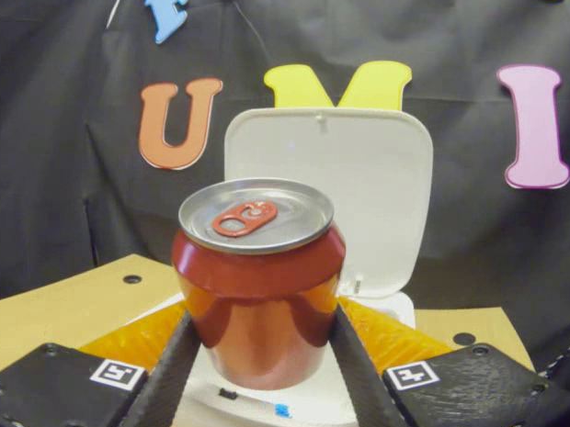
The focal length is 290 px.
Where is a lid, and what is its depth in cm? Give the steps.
Pixel: (251, 215)
Opposite edges: (178, 215), (332, 215)
Span in the image = 332 - 178 = 154 px
Real span ≈ 5.3 cm
Depth = focal length × real span / span in the image = 290 × 5.3 / 154 = 10.0 cm
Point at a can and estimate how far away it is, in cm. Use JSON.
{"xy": [259, 250], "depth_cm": 8.3}
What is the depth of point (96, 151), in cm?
97.7
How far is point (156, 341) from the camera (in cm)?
9.0
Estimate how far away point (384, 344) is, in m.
0.085
